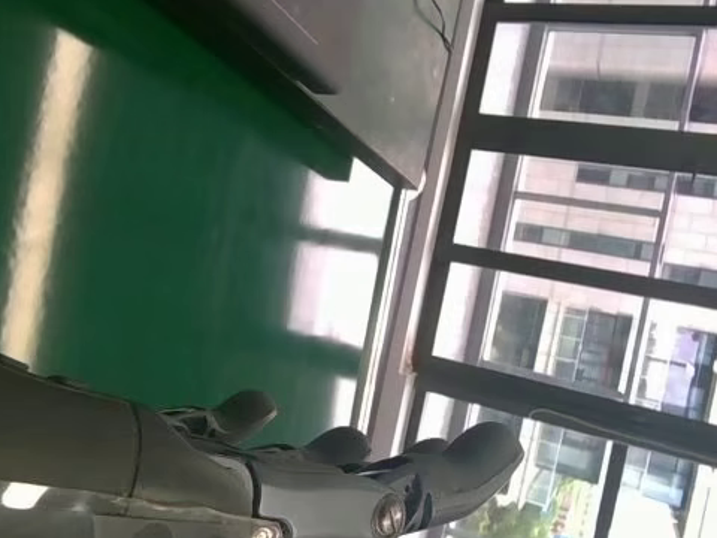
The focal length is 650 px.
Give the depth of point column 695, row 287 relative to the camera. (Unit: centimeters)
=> 296.9 cm, roughly.
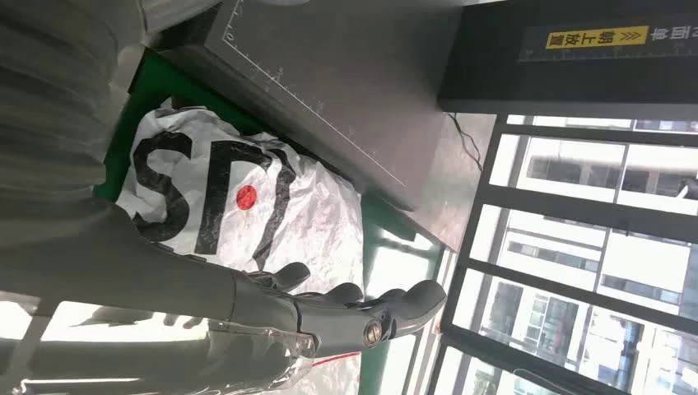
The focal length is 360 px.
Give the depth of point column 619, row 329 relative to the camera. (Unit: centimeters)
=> 249.4 cm, roughly.
